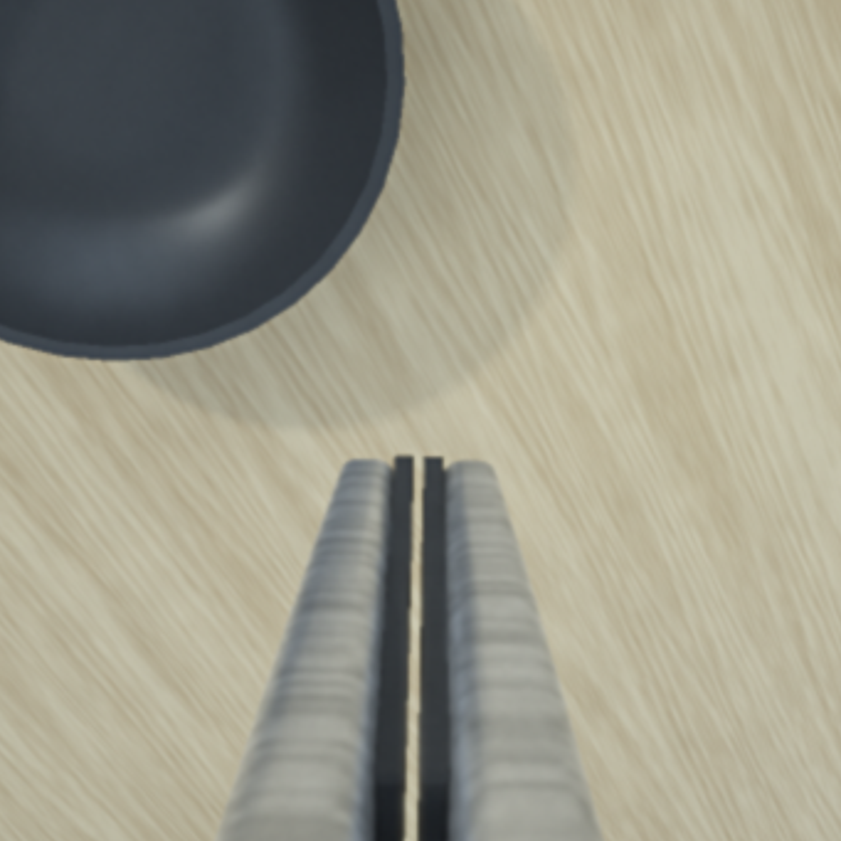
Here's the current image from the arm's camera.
1. Does the hand's line of travel pass the bowl at column 72, row 35 at a distance of 5 cm or less?
No
2. If the gripper were to line up with the point at column 38, row 834, would it shift left or right? Tell me briefly.
Left!
3. Quick one: depth of the point at column 38, row 834? Answer in a sentence.
It's roughly 26.5 cm from the lens.
4. Do the fingers need to come up or go down in the wrist cam's view to aim at the point at column 38, row 834? Tell me briefly.
Direction: down.
